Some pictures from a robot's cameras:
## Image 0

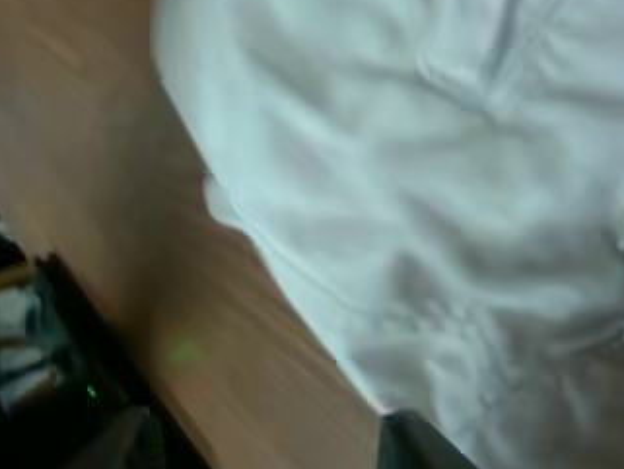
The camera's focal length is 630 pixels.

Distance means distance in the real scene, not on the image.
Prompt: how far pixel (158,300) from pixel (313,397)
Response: The distance is about 0.141 m.

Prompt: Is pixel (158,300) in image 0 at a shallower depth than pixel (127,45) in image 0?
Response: No.

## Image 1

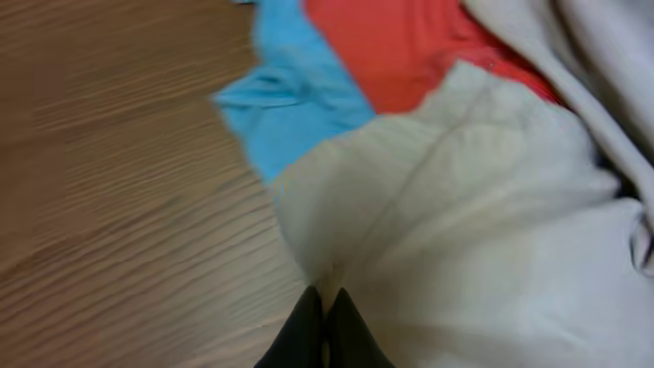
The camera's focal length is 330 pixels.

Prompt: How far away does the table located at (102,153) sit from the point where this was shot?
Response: The table located at (102,153) sits about 0.281 m away.

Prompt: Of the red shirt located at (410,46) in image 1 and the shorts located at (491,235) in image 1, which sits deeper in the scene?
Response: The red shirt is further away.

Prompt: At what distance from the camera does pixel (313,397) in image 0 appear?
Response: Maybe 0.299 m.

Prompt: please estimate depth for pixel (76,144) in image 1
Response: Roughly 0.282 m from the viewpoint.

